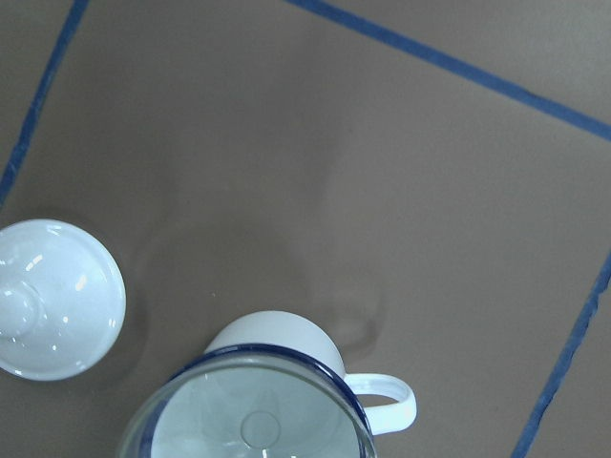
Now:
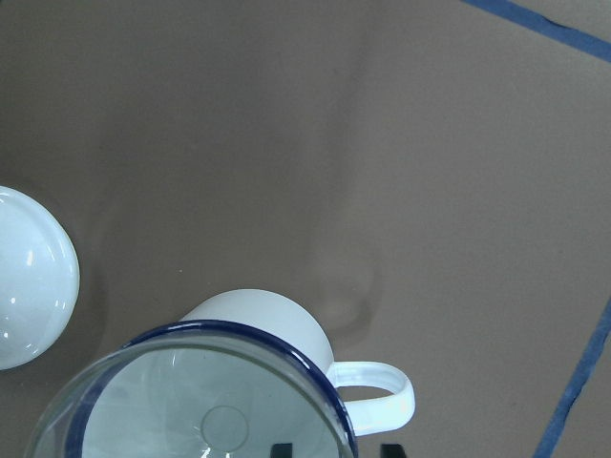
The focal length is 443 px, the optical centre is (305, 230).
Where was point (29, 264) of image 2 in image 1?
[82, 288]
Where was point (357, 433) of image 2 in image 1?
[373, 432]
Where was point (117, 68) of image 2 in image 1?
[163, 120]
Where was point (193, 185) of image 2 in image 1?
[226, 221]
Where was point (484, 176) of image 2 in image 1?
[473, 218]
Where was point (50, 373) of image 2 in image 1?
[96, 382]
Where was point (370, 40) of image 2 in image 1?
[380, 103]
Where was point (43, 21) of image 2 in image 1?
[98, 78]
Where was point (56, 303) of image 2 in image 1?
[109, 323]
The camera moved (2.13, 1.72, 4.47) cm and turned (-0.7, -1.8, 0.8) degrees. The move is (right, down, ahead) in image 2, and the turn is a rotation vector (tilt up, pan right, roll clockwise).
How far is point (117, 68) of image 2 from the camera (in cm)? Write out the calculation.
In image 1: (163, 120)
Lens distortion: small
With the camera's turn undone = (163, 120) rotated by (0.7, 1.8, -0.8) degrees = (176, 117)
Parallax in x = 176 - 117 = 59 px
Pixels from centre = 176 - 305 = -129 px
Depth = (focal length * move right - pixels from centre * move ahead) / parallax = (443 * 2.13 - (-129) * 4.47) / 59 = (943.59 - (-576.63)) / 59 = 1520.22 / 59 = 25.8 cm
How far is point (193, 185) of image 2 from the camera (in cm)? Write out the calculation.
In image 1: (226, 221)
Lens distortion: small
With the camera's turn undone = (226, 221) rotated by (0.7, 1.8, -0.8) degrees = (240, 217)
Parallax in x = 240 - 193 = 47 px
Pixels from centre = 240 - 305 = -65 px
Depth = (focal length * move right - pixels from centre * move ahead) / parallax = (443 * 2.13 - (-65) * 4.47) / 47 = (943.59 - (-290.55)) / 47 = 1234.14 / 47 = 26.3 cm
